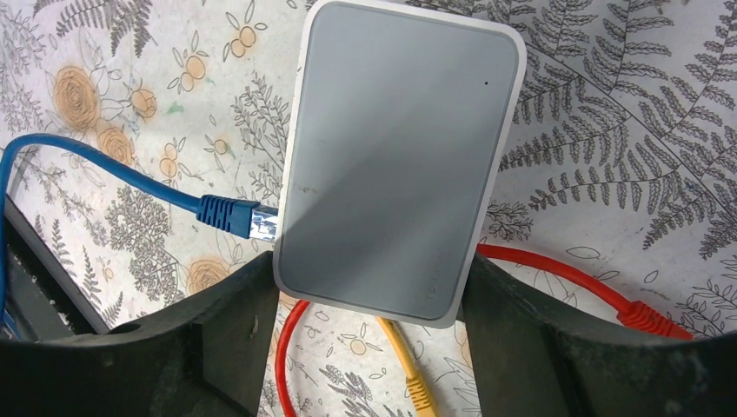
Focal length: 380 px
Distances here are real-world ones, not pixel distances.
Euclidean distance the spot at (291, 245) to the spot at (189, 247): 5.0 in.
lens-to-spot at (711, 327) distance: 5.7 in.
the spot at (545, 116) z distance from camera: 5.8 in.
far object the spot at (291, 245) vs the spot at (189, 247): The spot at (189, 247).
the spot at (394, 183) observed depth: 4.9 in.
distance camera to the spot at (328, 326): 8.1 in.
the spot at (209, 254) depth (from camera): 8.9 in.
